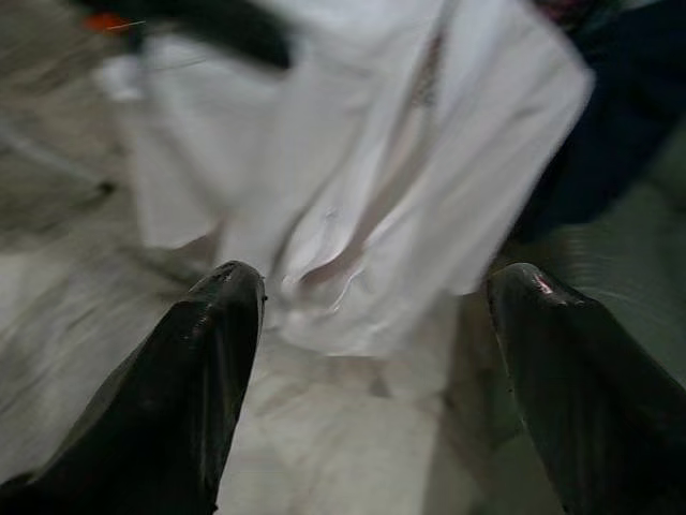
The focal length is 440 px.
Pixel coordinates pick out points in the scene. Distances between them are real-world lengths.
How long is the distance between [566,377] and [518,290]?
0.071ft

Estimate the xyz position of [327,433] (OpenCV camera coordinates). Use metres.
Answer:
(-0.028, 0.347, 0.832)

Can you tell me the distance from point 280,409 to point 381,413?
203 millimetres

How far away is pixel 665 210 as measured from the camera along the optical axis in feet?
2.906

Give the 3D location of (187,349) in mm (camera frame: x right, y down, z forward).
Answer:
(-22, 14, 62)

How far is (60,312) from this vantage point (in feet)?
2.763

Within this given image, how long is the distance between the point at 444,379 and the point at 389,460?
222 millimetres

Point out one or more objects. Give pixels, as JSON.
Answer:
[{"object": "shirt", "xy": [376, 182]}]

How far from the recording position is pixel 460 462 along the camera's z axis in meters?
0.852

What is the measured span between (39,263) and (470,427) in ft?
3.120

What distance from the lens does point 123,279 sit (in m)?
0.911

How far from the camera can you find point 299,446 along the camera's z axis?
81.3 cm

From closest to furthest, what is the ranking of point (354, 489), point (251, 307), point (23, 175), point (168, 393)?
point (168, 393) < point (251, 307) < point (354, 489) < point (23, 175)

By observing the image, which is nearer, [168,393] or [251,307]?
[168,393]

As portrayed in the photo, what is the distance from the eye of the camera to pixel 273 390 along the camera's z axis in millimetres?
857

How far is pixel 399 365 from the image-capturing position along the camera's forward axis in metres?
0.951

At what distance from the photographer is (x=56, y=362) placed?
0.799 meters

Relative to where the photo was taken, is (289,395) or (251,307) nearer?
(251,307)
